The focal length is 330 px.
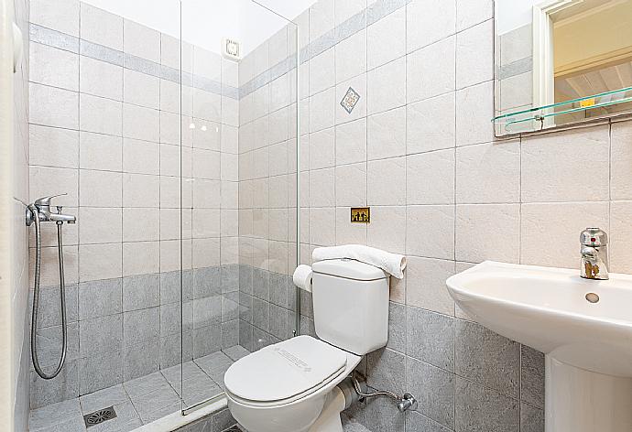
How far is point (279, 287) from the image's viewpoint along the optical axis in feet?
6.19

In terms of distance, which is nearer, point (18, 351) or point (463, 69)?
point (18, 351)

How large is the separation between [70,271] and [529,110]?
2.18 meters

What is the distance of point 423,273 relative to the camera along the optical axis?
4.38 feet

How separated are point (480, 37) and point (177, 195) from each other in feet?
5.90

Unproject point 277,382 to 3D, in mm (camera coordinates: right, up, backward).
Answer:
(-136, -593, -1177)

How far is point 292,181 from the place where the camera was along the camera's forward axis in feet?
6.31

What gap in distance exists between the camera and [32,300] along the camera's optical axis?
62.4 inches

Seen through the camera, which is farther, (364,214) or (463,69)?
(364,214)

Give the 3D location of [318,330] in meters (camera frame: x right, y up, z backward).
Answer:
(0.01, -0.55, -1.56)

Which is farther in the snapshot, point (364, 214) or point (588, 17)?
point (364, 214)

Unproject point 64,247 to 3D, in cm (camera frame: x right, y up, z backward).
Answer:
(-132, -17, -173)

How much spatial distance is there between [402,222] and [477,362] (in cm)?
58

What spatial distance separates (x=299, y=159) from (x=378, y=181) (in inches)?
23.4

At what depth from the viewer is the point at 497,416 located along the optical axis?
3.66 feet

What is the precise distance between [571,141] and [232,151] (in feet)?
4.69

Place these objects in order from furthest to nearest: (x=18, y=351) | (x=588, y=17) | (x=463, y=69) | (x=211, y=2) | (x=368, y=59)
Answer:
(x=211, y=2) > (x=368, y=59) > (x=463, y=69) > (x=588, y=17) > (x=18, y=351)

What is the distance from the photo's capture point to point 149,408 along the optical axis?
1.63m

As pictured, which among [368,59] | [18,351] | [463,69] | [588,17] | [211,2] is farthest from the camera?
[211,2]

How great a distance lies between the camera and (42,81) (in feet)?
5.49

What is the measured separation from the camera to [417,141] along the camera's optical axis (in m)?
1.35

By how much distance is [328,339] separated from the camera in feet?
4.99

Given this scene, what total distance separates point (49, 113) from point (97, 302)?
1.02m
